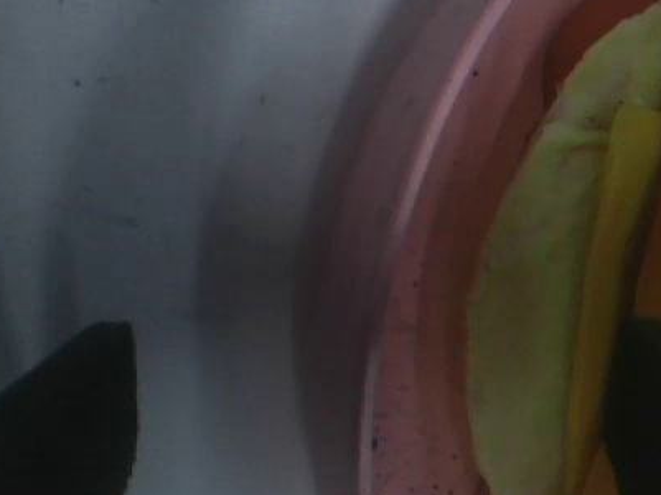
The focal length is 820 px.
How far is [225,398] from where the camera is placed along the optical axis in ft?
0.510

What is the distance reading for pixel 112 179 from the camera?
13.4 centimetres

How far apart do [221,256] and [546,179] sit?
6.4 cm

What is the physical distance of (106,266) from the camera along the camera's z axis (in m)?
0.137

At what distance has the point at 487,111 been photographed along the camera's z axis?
16.5 cm

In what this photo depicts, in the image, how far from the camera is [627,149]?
0.500 ft

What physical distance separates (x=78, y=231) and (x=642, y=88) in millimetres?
107

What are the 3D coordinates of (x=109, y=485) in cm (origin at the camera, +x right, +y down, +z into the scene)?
(-2.8, 3.0, 11.2)

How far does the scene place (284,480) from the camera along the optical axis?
168mm

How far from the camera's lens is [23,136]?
12.5cm

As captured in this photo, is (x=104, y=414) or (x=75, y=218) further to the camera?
(x=75, y=218)

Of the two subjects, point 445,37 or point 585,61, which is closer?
point 445,37

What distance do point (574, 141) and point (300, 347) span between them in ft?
0.219

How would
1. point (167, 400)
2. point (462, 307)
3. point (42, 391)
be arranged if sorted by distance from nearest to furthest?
point (42, 391) < point (167, 400) < point (462, 307)

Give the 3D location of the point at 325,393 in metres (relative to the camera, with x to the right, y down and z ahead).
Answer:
(-0.001, 0.026, 0.153)

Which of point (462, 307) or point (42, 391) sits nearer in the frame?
point (42, 391)

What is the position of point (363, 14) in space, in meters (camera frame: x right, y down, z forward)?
(0.006, -0.045, 0.154)

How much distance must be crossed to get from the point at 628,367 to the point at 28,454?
7.6cm

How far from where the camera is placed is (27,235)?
0.421ft

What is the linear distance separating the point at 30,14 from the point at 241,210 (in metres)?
0.048

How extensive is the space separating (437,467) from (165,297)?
0.077m

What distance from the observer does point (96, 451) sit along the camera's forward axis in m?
0.107

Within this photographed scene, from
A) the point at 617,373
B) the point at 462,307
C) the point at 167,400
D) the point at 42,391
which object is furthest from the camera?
the point at 462,307
